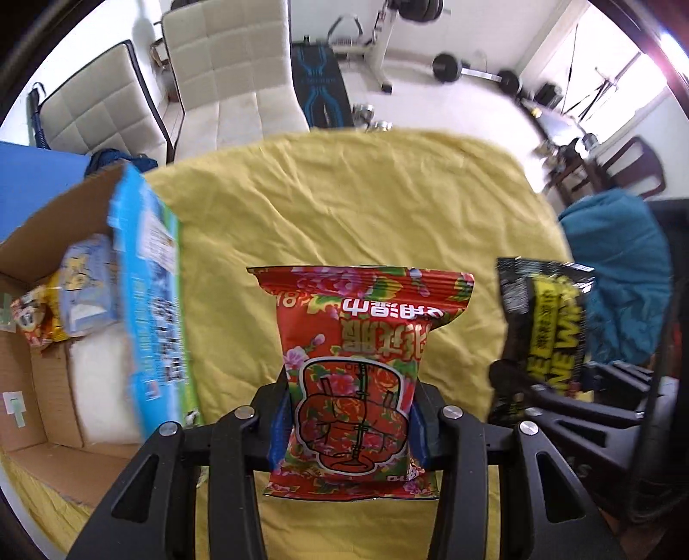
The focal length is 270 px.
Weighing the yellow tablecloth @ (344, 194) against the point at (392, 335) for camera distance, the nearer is the point at (392, 335).
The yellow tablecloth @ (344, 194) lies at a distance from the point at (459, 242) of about 6.0 inches.
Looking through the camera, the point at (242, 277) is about 10.1 inches away.
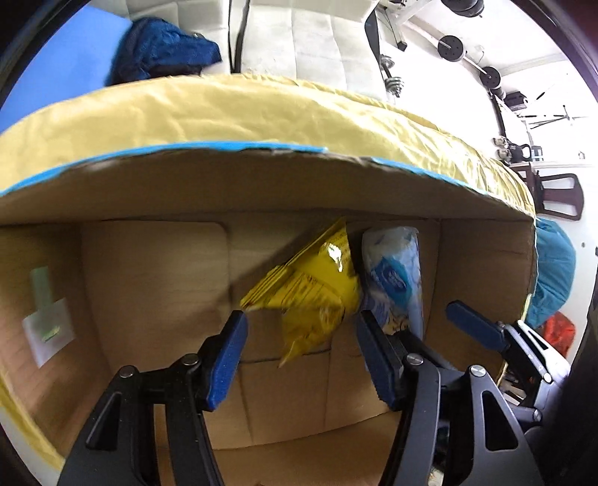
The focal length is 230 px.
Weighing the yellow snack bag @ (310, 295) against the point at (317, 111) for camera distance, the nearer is the yellow snack bag @ (310, 295).
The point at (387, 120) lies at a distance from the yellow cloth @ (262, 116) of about 4.7 inches.
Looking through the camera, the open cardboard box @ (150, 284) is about 5.2 inches away.
